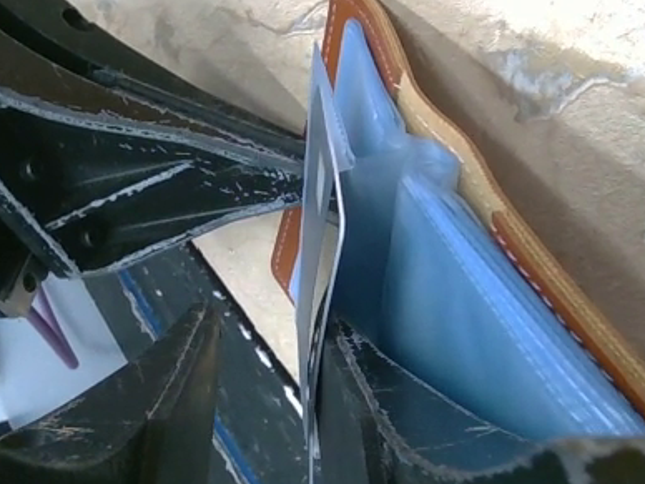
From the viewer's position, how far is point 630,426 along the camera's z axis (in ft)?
0.290

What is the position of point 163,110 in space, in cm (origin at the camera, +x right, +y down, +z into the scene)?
(-4.2, -3.5, 17.1)

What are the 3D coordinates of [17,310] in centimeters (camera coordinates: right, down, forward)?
(-9.0, 2.0, 18.6)

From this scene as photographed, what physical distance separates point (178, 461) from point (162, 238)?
11.9 cm

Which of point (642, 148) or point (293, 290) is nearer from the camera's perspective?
point (642, 148)

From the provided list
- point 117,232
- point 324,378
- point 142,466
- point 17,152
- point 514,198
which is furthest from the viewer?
point 117,232

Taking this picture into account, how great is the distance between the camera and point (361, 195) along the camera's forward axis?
12.3 cm

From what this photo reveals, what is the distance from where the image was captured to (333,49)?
17.0 cm

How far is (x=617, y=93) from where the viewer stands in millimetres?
127

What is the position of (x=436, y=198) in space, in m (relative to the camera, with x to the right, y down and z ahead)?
(0.019, -0.007, 0.112)

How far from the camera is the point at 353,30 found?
160 millimetres

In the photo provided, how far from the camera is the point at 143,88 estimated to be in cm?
17.3

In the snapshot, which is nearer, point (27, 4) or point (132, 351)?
point (27, 4)

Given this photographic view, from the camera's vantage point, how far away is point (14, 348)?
59.0 cm

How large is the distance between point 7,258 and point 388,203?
0.126 m

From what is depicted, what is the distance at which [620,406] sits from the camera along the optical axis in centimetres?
9.1

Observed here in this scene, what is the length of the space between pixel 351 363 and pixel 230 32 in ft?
0.490

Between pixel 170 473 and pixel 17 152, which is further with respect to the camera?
pixel 17 152

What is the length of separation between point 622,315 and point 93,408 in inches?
4.15

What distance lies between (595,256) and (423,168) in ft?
0.154

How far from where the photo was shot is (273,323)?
24.1cm

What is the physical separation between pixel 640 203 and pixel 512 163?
2.9 cm

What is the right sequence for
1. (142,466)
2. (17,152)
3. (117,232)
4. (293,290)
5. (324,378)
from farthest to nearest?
(293,290) > (117,232) > (17,152) > (324,378) > (142,466)
